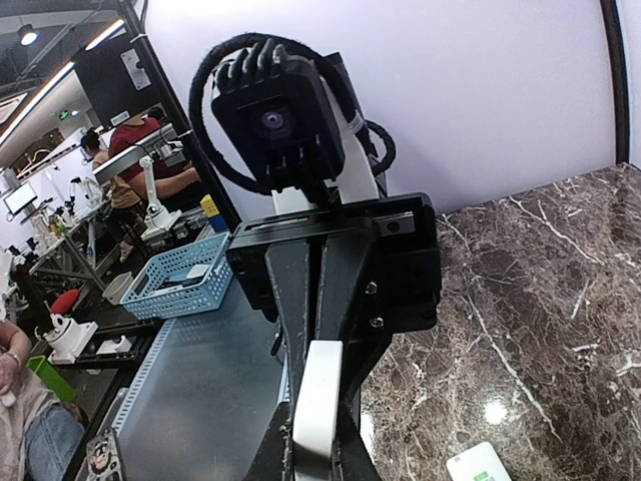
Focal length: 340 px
**Looking at this photo, what's the depth of pixel [500, 227] (cm)? Digits only.**
60.4

**Looking at this photo, what's the depth of pixel [54, 329] (cm)? Digits only.**
76.1

**Looking at this photo, what's the depth of pixel [591, 192] (cm)? Digits only.**
55.7

**Looking at this photo, what's the depth of pixel [224, 450] (cm)? Digits only.**
43.0

**Looking at this photo, what's the depth of pixel [89, 161] (cm)? Digits only.**
329.6

